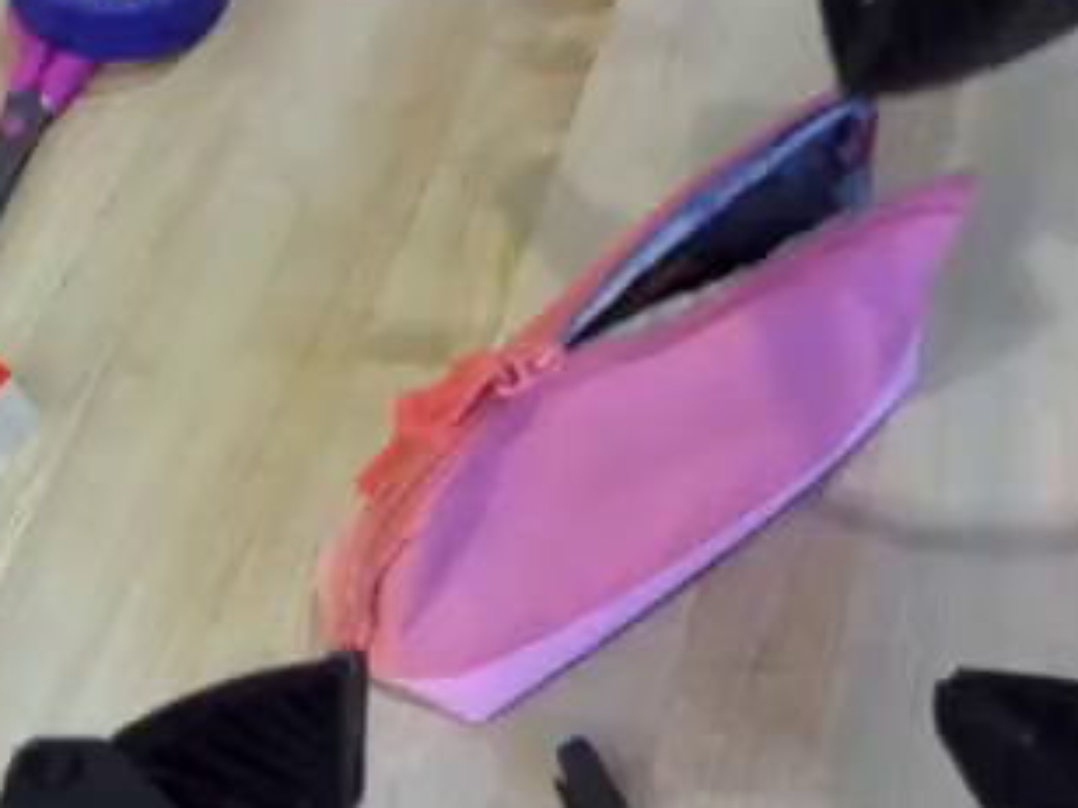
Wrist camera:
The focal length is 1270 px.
- How long does the bag measure from end to end? Reply in plain English.
- A ruler laid along the bag would read about 0.222 meters.
